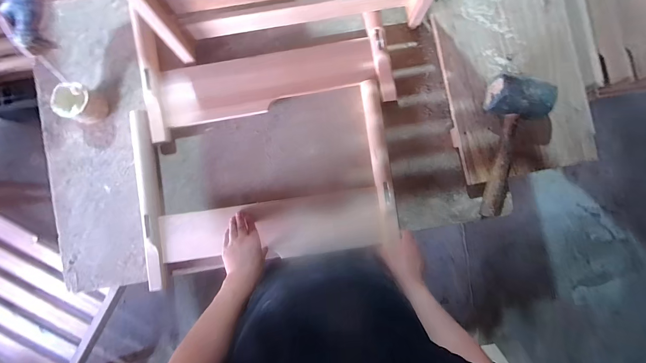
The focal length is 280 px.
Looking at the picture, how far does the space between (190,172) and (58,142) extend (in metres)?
0.379

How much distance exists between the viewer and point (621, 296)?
1452mm

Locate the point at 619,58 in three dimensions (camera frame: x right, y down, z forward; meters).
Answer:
(0.962, -0.400, 0.922)

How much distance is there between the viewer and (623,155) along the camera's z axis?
5.059ft

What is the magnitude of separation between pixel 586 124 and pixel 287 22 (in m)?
0.819

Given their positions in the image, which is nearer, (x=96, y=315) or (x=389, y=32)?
(x=389, y=32)

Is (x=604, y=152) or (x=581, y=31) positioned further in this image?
(x=604, y=152)

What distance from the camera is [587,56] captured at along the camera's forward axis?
98.8 cm

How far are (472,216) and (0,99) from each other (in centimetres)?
207.8

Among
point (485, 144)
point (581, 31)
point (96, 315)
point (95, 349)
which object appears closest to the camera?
point (485, 144)

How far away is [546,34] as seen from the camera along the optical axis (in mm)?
748

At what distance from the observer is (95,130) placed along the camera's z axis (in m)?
0.755

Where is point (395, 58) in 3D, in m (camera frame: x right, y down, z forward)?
(0.205, -0.349, 0.804)

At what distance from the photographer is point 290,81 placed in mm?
831

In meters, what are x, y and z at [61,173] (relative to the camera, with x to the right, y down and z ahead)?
(-0.707, -0.020, 0.767)

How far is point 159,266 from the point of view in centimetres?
73.4

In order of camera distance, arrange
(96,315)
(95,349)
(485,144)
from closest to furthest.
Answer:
(485,144) → (96,315) → (95,349)

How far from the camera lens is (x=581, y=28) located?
985 millimetres

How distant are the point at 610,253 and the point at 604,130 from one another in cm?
66.8

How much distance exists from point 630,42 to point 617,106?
0.814m

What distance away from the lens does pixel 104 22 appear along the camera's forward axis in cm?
78.7

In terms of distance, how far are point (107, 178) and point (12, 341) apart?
3.803 ft

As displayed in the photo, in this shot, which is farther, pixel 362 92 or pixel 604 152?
pixel 604 152
